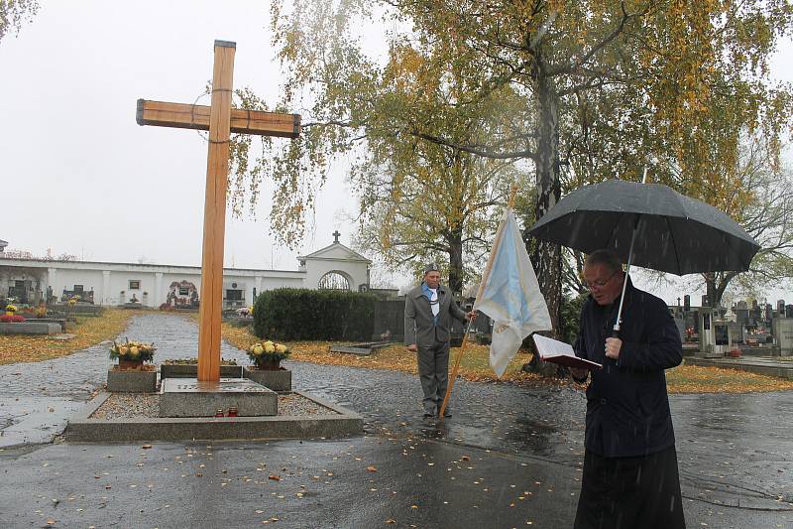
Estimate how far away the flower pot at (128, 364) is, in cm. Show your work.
Endpoints: (117, 364), (142, 365)
Actual span: about 36.6 cm
Apparent span = sqrt((142 - 117)^2 + (365 - 364)^2) = 25 px
Focal length: about 720 px
Distance = focal length * actual span / apparent span = 720 * 36.6 / 25 = 1054.1 cm
